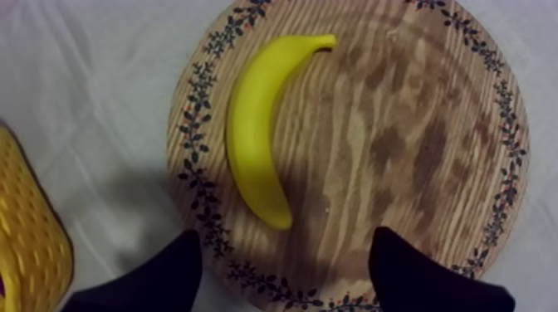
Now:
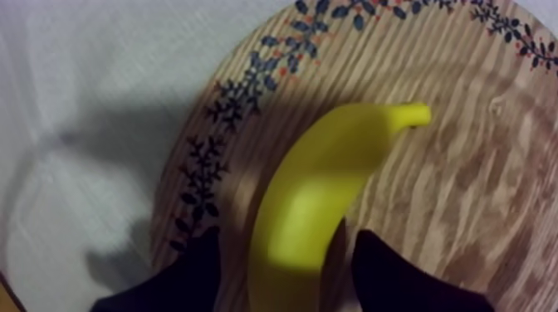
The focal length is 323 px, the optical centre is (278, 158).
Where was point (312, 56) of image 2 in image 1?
[262, 16]
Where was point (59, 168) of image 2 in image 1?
[107, 100]
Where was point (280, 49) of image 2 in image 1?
[244, 14]
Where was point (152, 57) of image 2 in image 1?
[172, 28]
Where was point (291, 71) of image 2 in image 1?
[251, 25]
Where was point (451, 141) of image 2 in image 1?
[357, 58]
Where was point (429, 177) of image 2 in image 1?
[344, 80]
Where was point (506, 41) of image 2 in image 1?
out of view
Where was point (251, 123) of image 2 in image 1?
[229, 53]
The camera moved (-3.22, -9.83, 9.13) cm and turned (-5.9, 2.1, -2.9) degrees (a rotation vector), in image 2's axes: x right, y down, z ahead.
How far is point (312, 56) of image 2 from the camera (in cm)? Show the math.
Match in image 1: (262, 16)
Lens distortion: too large to triangulate
Depth by eye ≈ 14.8 cm
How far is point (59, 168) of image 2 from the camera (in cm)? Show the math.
Match in image 1: (107, 100)
Lens distortion: too large to triangulate
Depth by eye ≈ 16.8 cm
